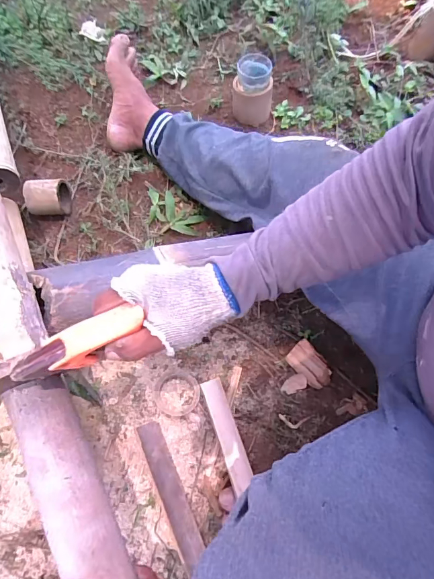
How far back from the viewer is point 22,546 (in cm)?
52.1

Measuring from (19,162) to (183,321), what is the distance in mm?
615

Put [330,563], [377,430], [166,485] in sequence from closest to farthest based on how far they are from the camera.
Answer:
[330,563], [377,430], [166,485]

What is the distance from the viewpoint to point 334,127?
32.11 inches

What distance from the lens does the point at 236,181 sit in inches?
23.84

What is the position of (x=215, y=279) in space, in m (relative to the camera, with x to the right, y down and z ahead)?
(-0.001, -0.009, 0.360)

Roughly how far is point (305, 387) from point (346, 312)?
0.172 metres

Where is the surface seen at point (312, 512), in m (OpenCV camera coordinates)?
(0.049, 0.114, 0.200)

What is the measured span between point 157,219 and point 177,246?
164 millimetres

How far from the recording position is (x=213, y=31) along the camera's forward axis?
0.910 metres

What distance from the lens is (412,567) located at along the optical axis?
7.32 inches

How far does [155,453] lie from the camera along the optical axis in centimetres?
53.6

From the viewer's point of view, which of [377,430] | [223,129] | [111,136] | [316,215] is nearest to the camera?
[377,430]

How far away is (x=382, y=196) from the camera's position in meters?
0.334

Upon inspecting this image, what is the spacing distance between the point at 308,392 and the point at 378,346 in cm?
18.8

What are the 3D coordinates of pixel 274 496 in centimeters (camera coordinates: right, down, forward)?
(3.2, 11.6, 21.9)

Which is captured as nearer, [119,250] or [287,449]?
[287,449]

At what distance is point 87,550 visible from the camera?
378 millimetres

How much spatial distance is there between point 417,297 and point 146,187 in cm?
51.6

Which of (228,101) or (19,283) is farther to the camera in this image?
(228,101)

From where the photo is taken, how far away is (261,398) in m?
0.607

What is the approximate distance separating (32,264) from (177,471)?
1.347 feet

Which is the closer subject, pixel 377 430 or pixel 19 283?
pixel 377 430
